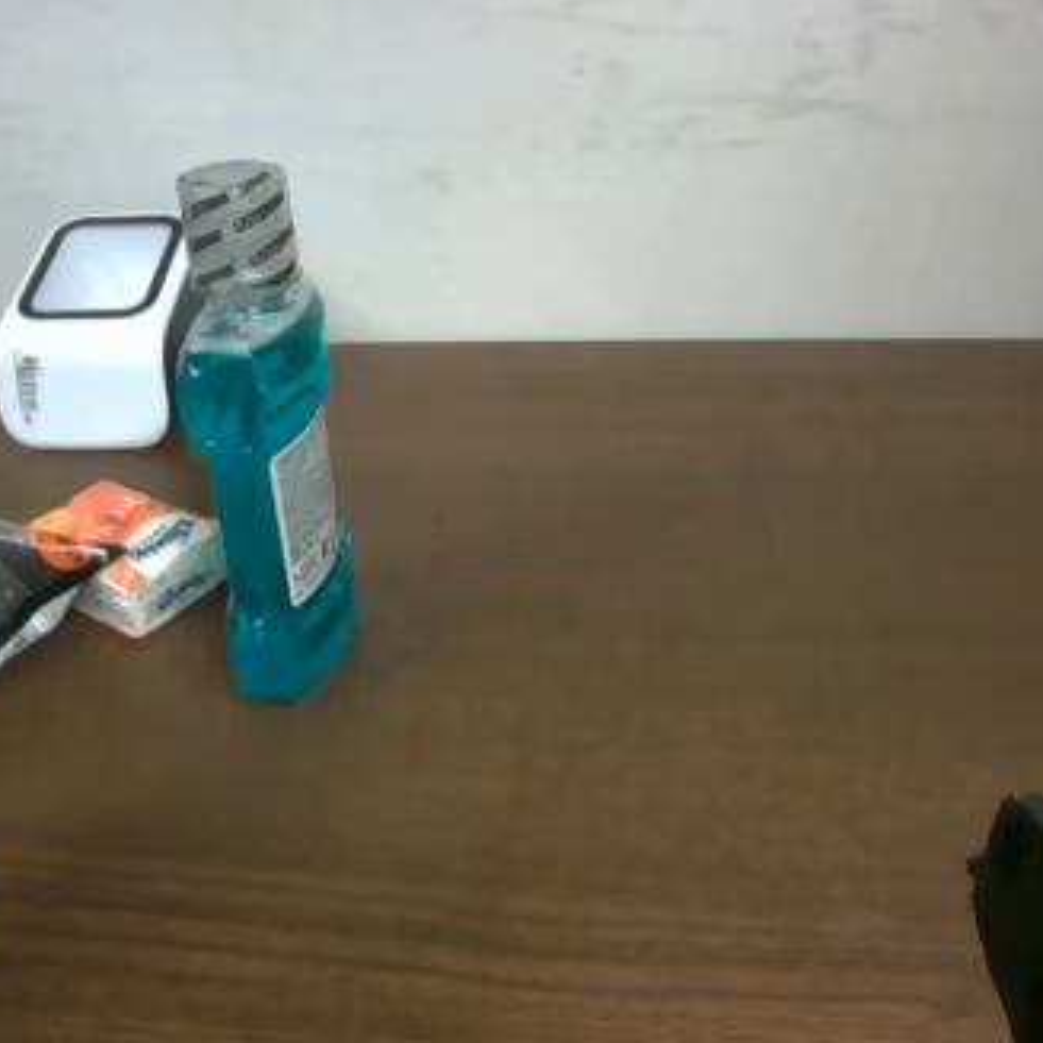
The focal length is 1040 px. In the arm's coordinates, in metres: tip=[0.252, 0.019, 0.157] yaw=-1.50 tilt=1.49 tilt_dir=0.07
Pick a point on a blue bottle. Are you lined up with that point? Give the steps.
Blue bottle: pixel (259, 371)
Where the gripper would land if it went straight down: below the image
Error right in the image ≈ -0.065 m
Error up in the image ≈ 0.207 m
Image right, in the arm's axes = (cos(yaw), sin(yaw)) = (cos(-1.50), sin(-1.50)) = (0.071, -0.997)
Image up, in the arm's axes = (-sin(yaw), cos(yaw)) = (0.997, 0.071)
Move = error right * image right + error up * image up = -0.065 * (0.071, -0.997) + 0.207 * (0.997, 0.071) = (0.202, 0.080) m
Target = tip + move = (0.252, 0.019) + (0.202, 0.080) = (0.454, 0.099) m
Distance to move = sqrt(0.202^2 + 0.080^2) = 0.217 m
Lined up (within 0.02 m)? 0.217 >= 0.02, so no
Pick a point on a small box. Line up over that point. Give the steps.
Small box: pixel (167, 569)
Where the gripper would land if it went straight down: below the image
Error right in the image ≈ -0.123 m
Error up in the image ≈ 0.254 m
Image right, in the arm's axes = (cos(yaw), sin(yaw)) = (cos(-1.50), sin(-1.50)) = (0.071, -0.997)
Image up, in the arm's axes = (-sin(yaw), cos(yaw)) = (0.997, 0.071)
Move = error right * image right + error up * image up = -0.123 * (0.071, -0.997) + 0.254 * (0.997, 0.071) = (0.245, 0.141) m
Target = tip + move = (0.252, 0.019) + (0.245, 0.141) = (0.497, 0.160) m
Distance to move = sqrt(0.245^2 + 0.141^2) = 0.283 m
Already lined up (within 0.02 m)? 0.283 >= 0.02, so no
